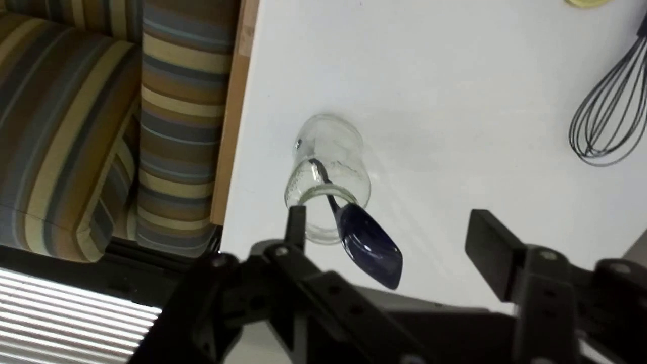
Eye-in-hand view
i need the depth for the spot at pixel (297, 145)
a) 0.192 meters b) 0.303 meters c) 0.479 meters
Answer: c) 0.479 meters
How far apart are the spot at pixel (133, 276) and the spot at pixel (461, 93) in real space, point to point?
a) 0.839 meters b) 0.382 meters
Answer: a) 0.839 meters
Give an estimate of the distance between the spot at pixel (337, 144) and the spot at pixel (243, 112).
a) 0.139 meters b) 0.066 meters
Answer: a) 0.139 meters
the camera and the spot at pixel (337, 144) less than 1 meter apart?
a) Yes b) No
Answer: a) Yes
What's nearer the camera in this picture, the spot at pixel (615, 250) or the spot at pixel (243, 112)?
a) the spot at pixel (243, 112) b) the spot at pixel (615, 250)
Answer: a) the spot at pixel (243, 112)
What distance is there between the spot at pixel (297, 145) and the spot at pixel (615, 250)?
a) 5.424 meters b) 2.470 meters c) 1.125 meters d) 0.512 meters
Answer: d) 0.512 meters
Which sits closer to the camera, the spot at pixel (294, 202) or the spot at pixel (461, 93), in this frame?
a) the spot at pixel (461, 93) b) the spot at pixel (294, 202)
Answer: b) the spot at pixel (294, 202)
